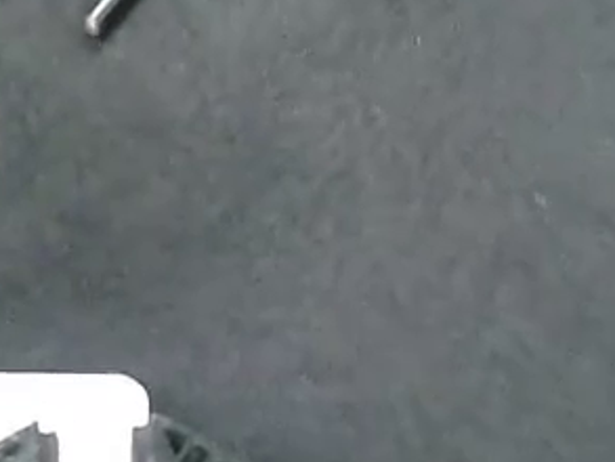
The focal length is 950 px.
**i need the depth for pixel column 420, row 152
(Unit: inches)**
approx. 7.1 in

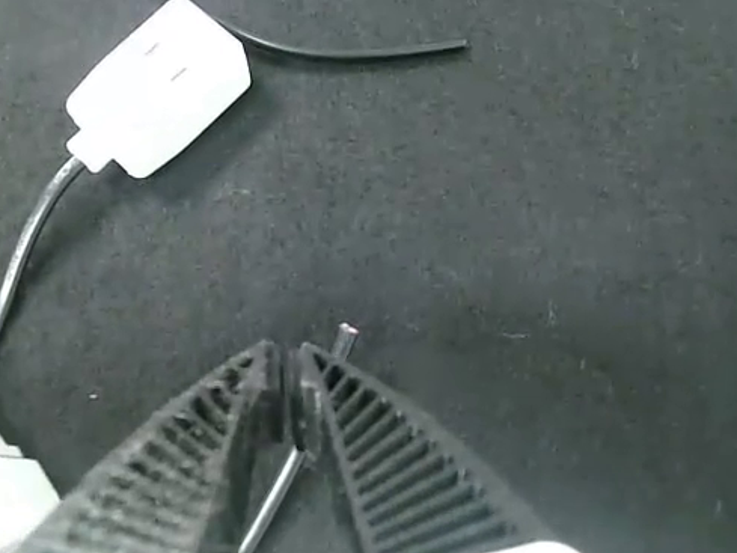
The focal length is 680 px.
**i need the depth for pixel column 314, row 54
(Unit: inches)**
approx. 8.4 in

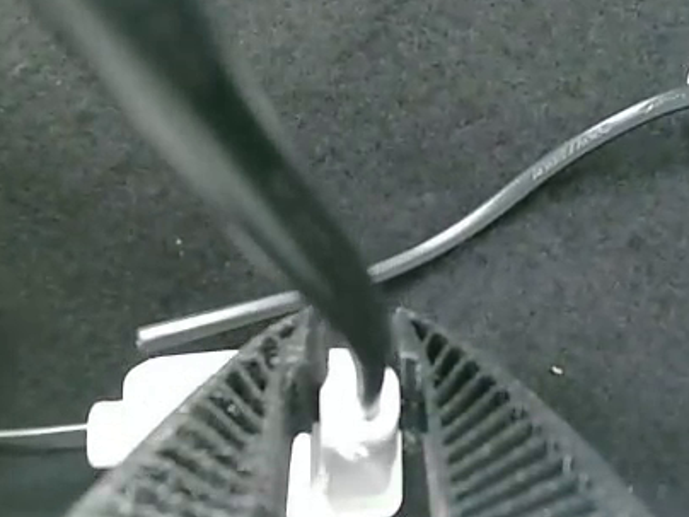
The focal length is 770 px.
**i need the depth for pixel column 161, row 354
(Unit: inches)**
approx. 6.4 in

